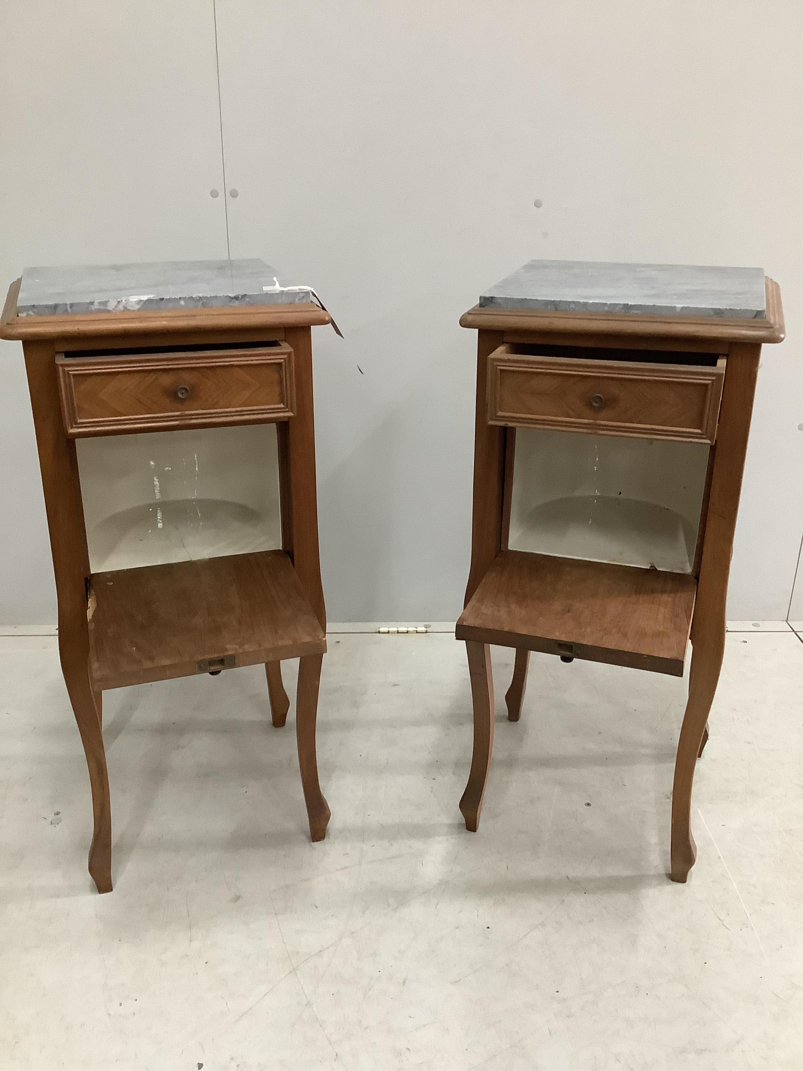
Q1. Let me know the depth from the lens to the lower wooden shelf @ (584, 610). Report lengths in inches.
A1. 69.4 in.

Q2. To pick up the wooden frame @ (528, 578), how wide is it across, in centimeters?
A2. 34.1 cm.

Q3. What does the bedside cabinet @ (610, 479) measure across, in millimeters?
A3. 348 mm.

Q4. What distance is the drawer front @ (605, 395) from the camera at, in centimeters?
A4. 166.2 cm.

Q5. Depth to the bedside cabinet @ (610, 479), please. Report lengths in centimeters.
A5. 186.5 cm.

